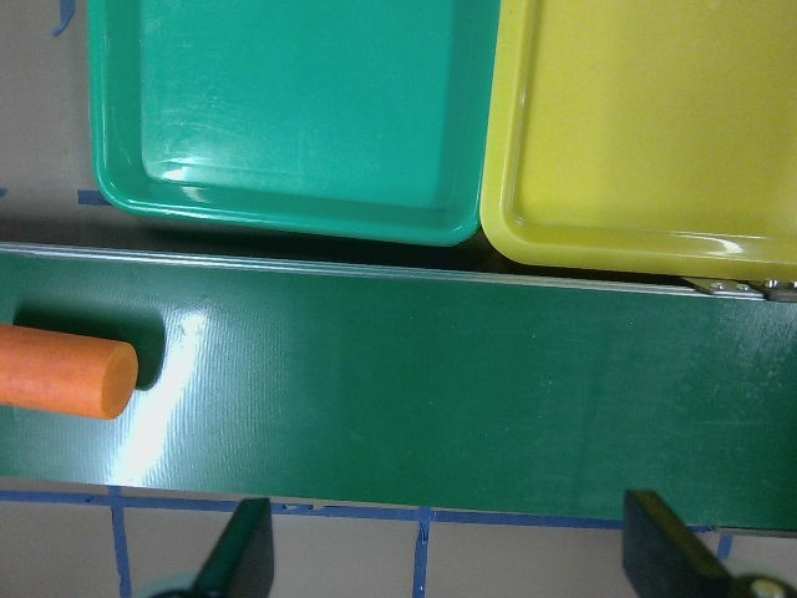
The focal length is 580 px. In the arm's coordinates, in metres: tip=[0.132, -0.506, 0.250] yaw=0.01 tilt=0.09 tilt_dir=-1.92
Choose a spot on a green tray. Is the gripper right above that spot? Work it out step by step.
Green tray: at (321, 117)
Going straight down, the gripper lands at: (431, 336)
Offset right in the image ≈ -0.069 m
Offset up in the image ≈ 0.131 m
Image right, in the arm's axes = (cos(yaw), sin(yaw)) = (cos(0.01), sin(0.01)) = (1.000, 0.010)
Image up, in the arm's axes = (-sin(yaw), cos(yaw)) = (-0.010, 1.000)
Move = offset right · image right + offset up · image up = -0.069 · (1.000, 0.010) + 0.131 · (-0.010, 1.000) = (-0.070, 0.130) m
Target = tip + move = (0.132, -0.506) + (-0.070, 0.130) = (0.062, -0.376) m
Length of the move = √((-0.070)² + 0.130²) = 0.148 m
Lined up (within 0.02 m)? 0.148 ≥ 0.02, so no
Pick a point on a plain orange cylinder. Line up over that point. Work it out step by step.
Plain orange cylinder: at (59, 373)
Going straight down, the gripper lands at: (431, 336)
Offset right in the image ≈ -0.203 m
Offset up in the image ≈ -0.009 m
Image right, in the arm's axes = (cos(yaw), sin(yaw)) = (cos(0.01), sin(0.01)) = (1.000, 0.010)
Image up, in the arm's axes = (-sin(yaw), cos(yaw)) = (-0.010, 1.000)
Move = offset right · image right + offset up · image up = -0.203 · (1.000, 0.010) + (-0.009) · (-0.010, 1.000) = (-0.203, -0.011) m
Target = tip + move = (0.132, -0.506) + (-0.203, -0.011) = (-0.071, -0.517) m
Length of the move = √((-0.203)² + (-0.011)²) = 0.203 m
Lined up already (within 0.02 m)? 0.203 ≥ 0.02, so no
